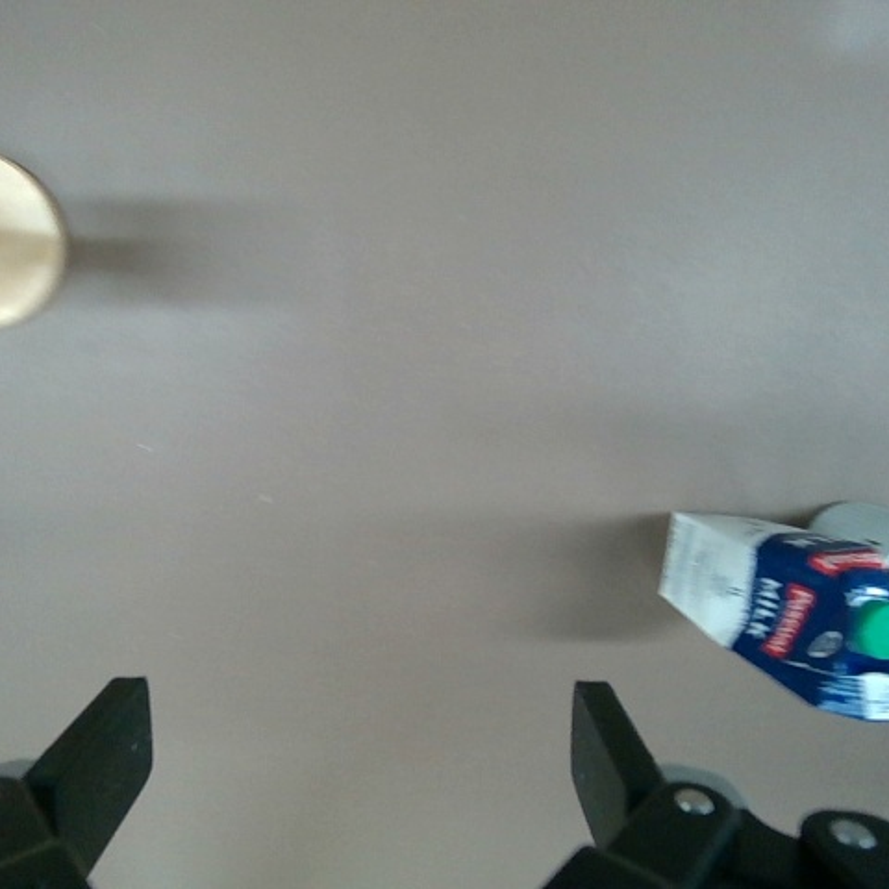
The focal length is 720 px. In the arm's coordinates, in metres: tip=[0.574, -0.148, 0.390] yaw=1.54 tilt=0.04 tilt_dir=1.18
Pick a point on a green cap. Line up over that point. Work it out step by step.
Green cap: pixel (884, 630)
Where the gripper would land: (372, 480)
Gap right in the picture ≈ 0.275 m
Gap up in the picture ≈ -0.062 m
Picture right, in the arm's axes = (cos(yaw), sin(yaw)) = (cos(1.54), sin(1.54)) = (0.031, 1.000)
Picture up, in the arm's axes = (-sin(yaw), cos(yaw)) = (-1.000, 0.031)
Move = gap right * picture right + gap up * picture up = 0.275 * (0.031, 1.000) + (-0.062) * (-1.000, 0.031) = (0.071, 0.273) m
Target = tip + move = (0.574, -0.148) + (0.071, 0.273) = (0.645, 0.125) m
Distance to move = sqrt(0.071^2 + 0.273^2) = 0.282 m
Lined up to begin with (within 0.02 m)? 0.282 >= 0.02, so no
